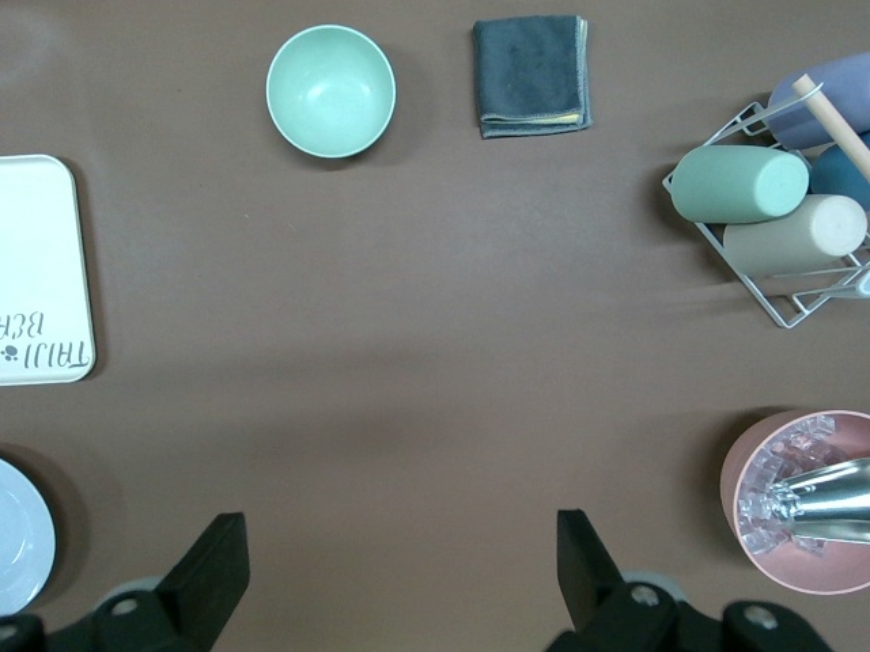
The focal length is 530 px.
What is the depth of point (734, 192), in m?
0.472
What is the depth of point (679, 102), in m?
0.591
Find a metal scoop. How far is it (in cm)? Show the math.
Position in the image: (804, 505)
Edges: (816, 469), (816, 539)
Apparent size = 539 - 469 = 70 px
Real size: about 7.7 cm
Depth = focal length * real size / apparent size = 530 * 7.7 / 70 = 58.3 cm
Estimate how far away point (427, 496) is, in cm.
63.7
